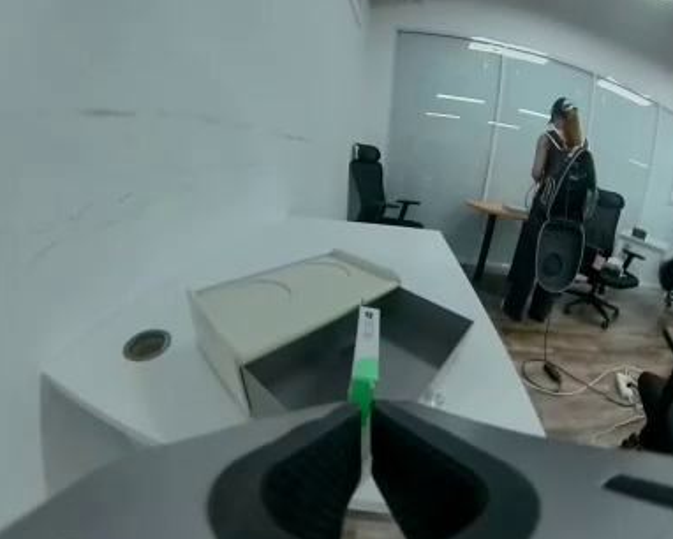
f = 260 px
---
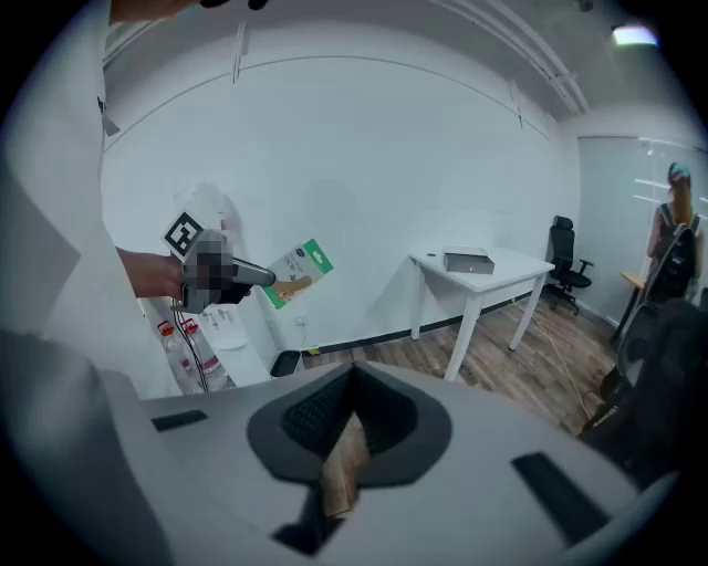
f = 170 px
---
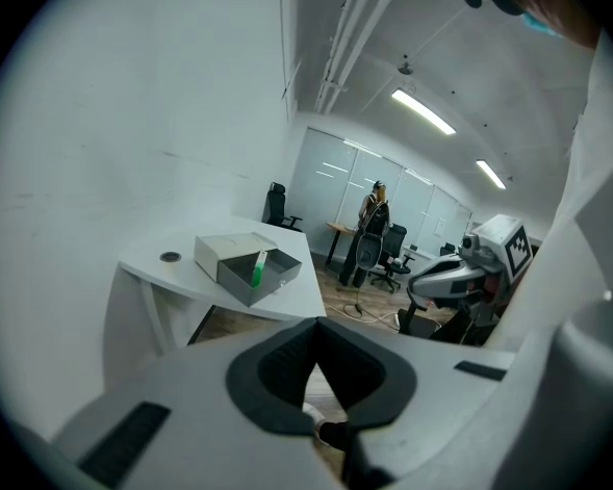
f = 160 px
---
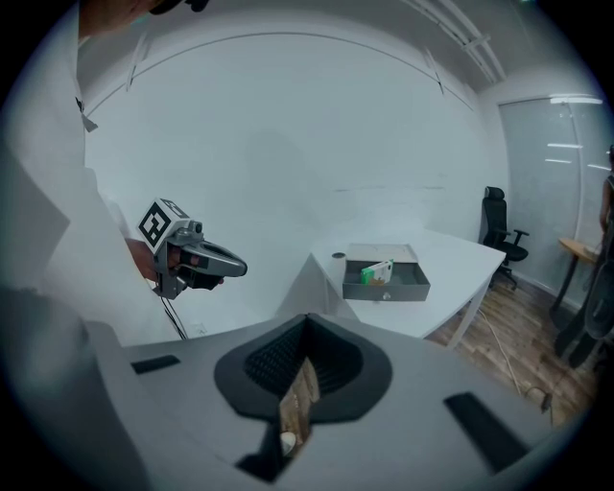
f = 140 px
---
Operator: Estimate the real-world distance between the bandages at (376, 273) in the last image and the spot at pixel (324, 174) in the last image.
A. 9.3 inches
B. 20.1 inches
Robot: B.
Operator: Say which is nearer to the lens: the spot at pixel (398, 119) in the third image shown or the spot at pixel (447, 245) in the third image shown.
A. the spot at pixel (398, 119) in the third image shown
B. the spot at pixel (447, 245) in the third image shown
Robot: A.
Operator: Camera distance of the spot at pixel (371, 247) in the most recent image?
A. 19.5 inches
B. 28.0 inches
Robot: A.
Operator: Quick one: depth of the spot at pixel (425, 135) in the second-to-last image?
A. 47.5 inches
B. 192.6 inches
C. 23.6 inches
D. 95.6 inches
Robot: D.
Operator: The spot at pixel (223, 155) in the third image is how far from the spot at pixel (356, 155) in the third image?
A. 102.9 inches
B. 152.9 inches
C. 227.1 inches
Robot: A.
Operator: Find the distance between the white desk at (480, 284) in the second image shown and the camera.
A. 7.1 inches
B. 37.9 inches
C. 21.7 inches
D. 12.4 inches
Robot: C.
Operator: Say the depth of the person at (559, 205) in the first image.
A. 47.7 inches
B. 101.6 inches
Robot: A.
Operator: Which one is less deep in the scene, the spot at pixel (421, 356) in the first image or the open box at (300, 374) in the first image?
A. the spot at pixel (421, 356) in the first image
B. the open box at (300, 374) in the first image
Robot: B.
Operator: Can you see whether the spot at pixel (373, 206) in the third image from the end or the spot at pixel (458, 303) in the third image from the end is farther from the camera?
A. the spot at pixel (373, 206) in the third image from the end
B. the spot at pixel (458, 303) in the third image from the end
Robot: B.
